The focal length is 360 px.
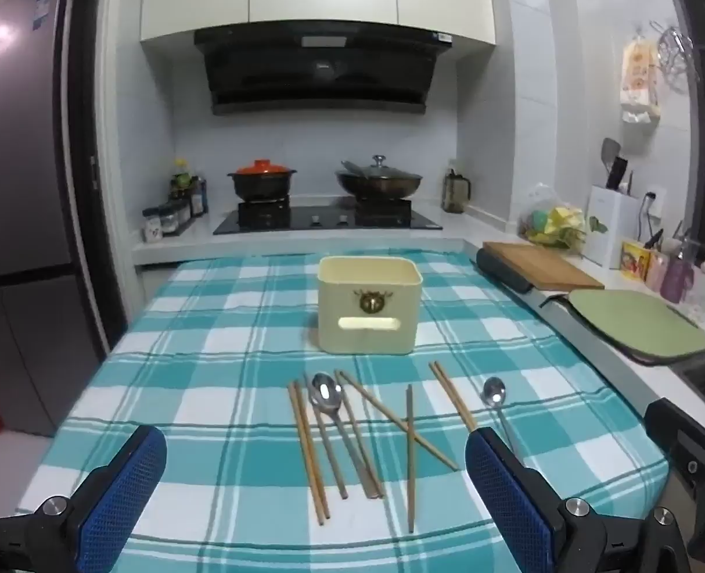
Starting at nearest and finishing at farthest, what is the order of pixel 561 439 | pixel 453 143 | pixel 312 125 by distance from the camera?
pixel 561 439 → pixel 312 125 → pixel 453 143

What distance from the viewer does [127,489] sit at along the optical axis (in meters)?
0.068

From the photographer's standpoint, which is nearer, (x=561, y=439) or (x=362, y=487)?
(x=362, y=487)

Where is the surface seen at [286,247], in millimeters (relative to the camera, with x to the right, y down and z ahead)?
(-189, -113, 1019)

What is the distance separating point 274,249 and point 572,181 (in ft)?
3.390

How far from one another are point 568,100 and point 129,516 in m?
1.434

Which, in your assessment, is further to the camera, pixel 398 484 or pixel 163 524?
pixel 398 484

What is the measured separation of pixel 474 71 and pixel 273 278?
1211 millimetres

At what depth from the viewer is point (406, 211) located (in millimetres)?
1280

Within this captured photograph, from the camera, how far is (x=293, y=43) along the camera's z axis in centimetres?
106.8

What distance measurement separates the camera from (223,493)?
305 millimetres

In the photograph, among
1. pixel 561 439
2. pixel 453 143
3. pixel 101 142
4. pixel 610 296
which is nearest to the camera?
pixel 561 439

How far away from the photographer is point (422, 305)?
745mm

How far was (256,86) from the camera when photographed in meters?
1.202

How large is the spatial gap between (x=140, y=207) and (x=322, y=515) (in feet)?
3.539

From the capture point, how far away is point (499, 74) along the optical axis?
108.3cm

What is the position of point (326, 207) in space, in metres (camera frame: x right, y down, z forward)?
(-0.103, -0.325, 1.443)

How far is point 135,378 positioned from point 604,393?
0.760m

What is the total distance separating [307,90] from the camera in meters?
1.274

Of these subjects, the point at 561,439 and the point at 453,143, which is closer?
the point at 561,439

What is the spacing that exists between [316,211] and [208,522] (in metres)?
1.202

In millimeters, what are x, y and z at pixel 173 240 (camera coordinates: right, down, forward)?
(-554, -157, 1024)

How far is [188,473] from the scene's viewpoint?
1.057 feet
